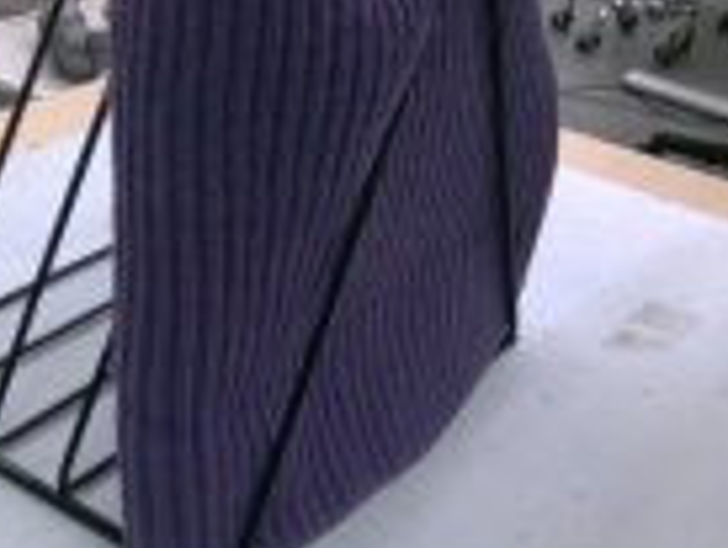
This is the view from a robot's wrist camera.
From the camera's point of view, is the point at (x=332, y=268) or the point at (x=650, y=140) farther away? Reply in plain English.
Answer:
My answer is the point at (x=650, y=140).
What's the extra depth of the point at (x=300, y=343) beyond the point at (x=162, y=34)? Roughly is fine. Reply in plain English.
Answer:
My estimate is 51 millimeters.
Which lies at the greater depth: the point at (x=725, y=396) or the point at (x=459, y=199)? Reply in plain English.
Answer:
The point at (x=725, y=396) is the farther one.
